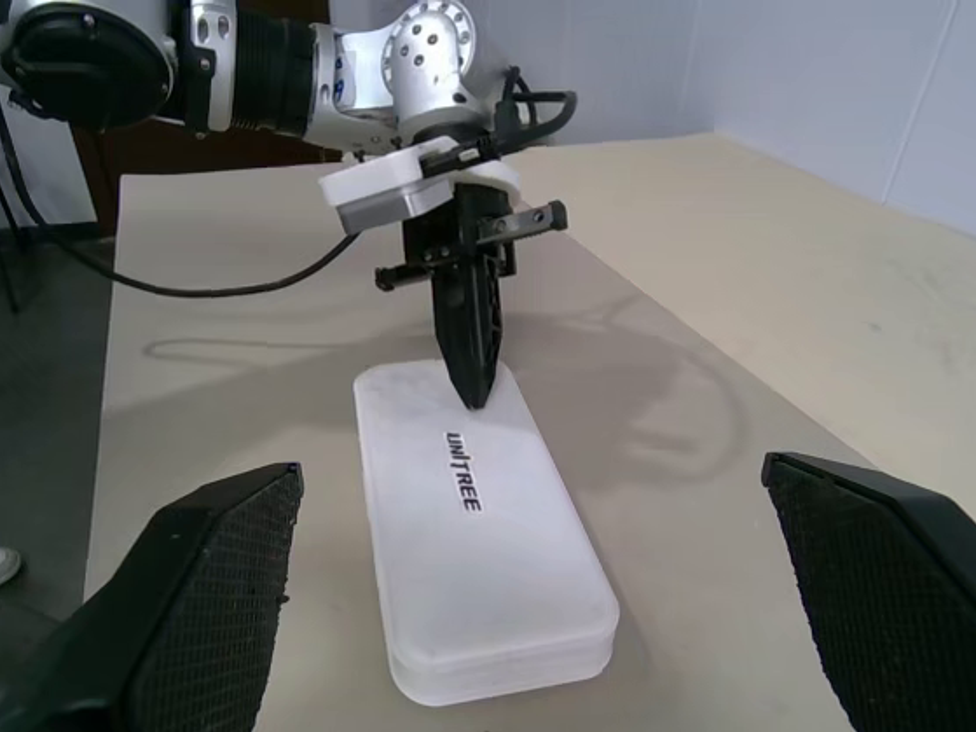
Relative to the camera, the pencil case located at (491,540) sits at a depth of 26.1 cm.
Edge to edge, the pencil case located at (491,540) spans 8.1 cm.
